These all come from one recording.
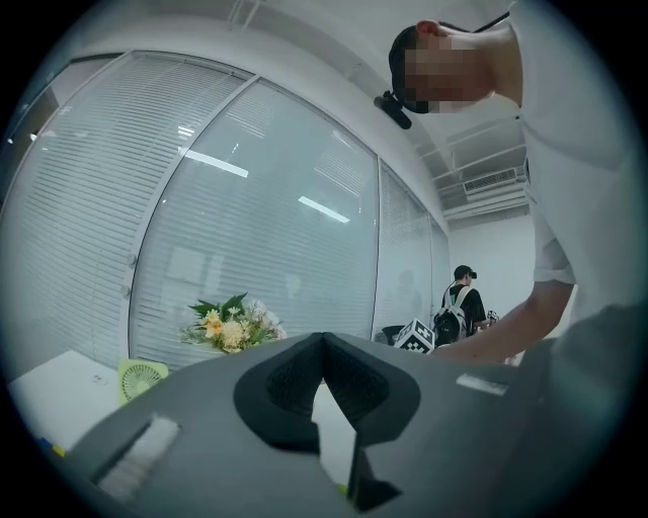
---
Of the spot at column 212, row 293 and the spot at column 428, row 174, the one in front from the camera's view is the spot at column 212, row 293.
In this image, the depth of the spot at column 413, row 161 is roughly 71 inches.
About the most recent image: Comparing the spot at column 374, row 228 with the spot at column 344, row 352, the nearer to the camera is the spot at column 344, row 352.
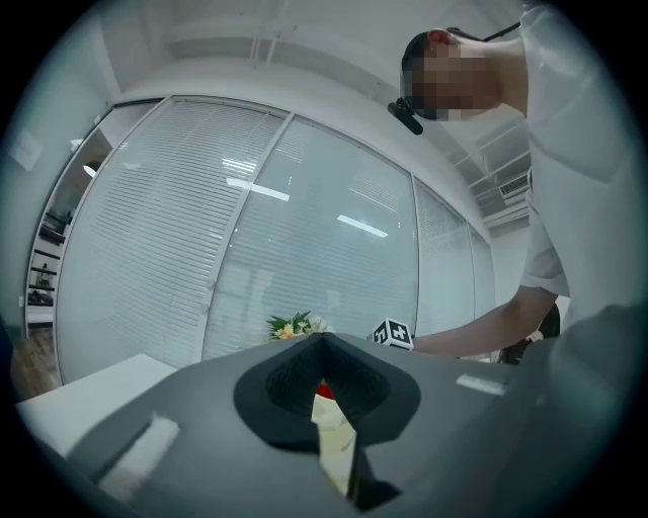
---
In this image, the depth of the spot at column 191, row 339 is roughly 17 inches.
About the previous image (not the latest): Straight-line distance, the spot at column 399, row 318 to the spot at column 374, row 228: 27 inches.
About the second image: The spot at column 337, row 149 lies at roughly 36 inches from the camera.
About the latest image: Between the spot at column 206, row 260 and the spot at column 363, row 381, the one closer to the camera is the spot at column 363, row 381.
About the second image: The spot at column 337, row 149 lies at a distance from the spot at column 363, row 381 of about 46 inches.
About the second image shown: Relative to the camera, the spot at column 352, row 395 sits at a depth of 3 inches.
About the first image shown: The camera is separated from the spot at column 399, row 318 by 40 inches.
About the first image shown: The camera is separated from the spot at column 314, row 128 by 31 inches.
